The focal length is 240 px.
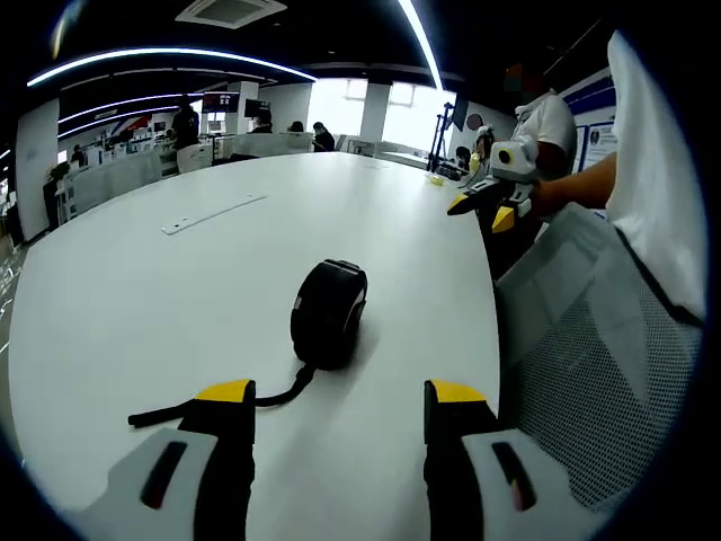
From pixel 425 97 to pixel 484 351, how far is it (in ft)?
20.313

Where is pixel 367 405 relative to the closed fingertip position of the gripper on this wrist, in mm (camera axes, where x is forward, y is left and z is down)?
(64, -10, 52)

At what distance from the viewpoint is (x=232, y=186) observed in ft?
2.126

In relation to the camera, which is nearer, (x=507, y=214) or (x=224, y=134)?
(x=507, y=214)

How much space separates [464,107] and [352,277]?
2471mm

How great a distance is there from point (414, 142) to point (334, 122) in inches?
84.52

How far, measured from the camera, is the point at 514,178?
0.295 m

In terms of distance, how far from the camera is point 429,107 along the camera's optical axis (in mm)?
4415

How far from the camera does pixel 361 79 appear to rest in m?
4.564

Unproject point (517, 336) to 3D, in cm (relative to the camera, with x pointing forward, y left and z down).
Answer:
(26.8, -23.4, 8.7)

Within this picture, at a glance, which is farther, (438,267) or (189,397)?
(438,267)

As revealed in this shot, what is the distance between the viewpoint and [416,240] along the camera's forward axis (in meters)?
0.477

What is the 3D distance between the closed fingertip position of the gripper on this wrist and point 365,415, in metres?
0.080

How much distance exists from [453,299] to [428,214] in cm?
40.9

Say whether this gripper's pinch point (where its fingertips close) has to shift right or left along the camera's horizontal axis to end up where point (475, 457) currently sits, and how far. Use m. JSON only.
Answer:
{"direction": "right", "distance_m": 0.034}

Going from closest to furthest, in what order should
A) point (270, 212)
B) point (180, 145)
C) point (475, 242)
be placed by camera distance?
point (270, 212), point (475, 242), point (180, 145)

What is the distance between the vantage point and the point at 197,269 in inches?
11.38

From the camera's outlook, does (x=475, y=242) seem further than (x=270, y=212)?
Yes

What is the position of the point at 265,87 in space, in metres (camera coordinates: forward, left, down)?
(5.177, 2.606, -5.670)

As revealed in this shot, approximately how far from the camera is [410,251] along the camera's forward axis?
431mm

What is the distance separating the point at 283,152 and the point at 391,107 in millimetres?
4505

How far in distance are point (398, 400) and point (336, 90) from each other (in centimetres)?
685.6

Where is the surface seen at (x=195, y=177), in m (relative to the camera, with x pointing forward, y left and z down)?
(0.737, 0.618, -0.386)

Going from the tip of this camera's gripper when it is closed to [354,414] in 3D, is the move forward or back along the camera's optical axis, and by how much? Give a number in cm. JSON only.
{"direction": "forward", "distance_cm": 5.6}

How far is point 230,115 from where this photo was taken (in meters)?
3.305

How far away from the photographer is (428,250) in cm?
44.8

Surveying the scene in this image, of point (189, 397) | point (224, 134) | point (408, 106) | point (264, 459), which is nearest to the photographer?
point (264, 459)
